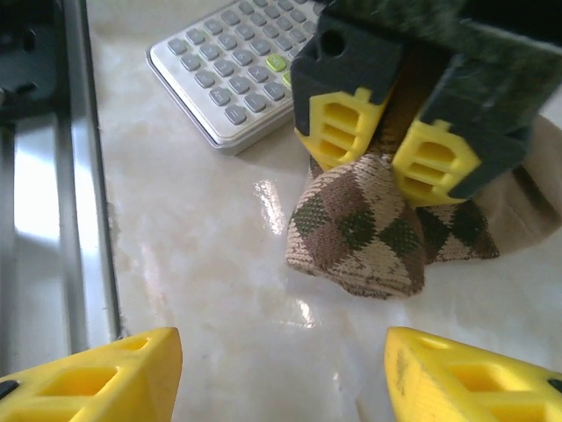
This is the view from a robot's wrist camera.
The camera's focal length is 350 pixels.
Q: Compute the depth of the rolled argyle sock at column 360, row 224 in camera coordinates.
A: 4.2 inches
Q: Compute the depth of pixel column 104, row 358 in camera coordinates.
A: 2.8 inches
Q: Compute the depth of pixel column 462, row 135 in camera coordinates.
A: 3.1 inches
